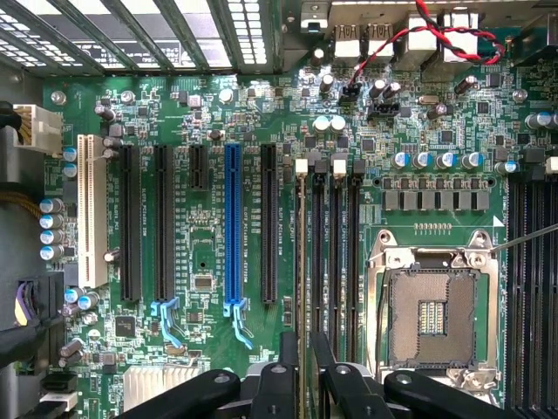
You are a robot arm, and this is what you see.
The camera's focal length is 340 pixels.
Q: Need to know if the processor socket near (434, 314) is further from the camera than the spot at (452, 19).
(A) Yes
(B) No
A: (A) Yes
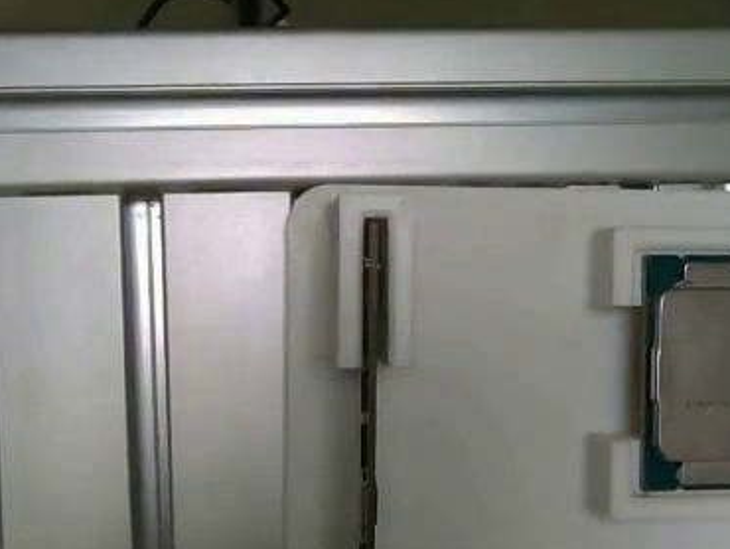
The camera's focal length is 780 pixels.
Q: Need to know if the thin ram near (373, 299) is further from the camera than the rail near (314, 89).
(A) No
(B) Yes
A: (A) No
